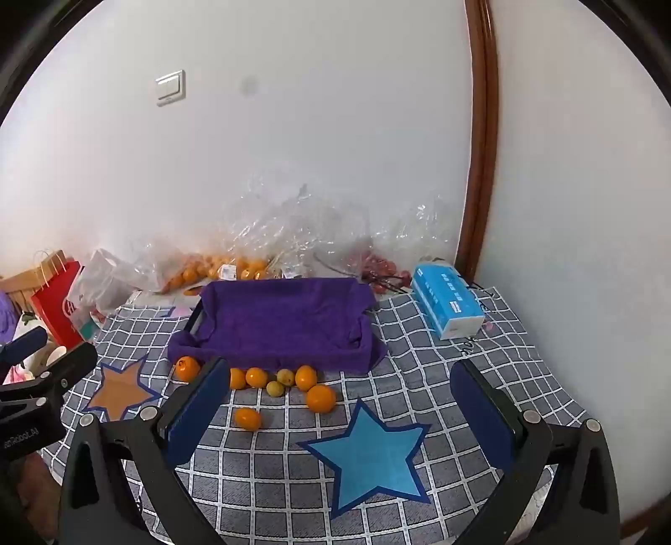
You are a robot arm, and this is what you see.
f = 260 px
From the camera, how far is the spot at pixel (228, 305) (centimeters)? 50.7cm
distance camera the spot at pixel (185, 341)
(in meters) 0.383m
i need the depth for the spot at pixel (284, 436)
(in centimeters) 28.9cm
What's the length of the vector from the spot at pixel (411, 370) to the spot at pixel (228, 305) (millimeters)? 380mm
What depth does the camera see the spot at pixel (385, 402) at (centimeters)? 33.1cm
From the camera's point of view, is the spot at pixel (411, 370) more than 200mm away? Yes
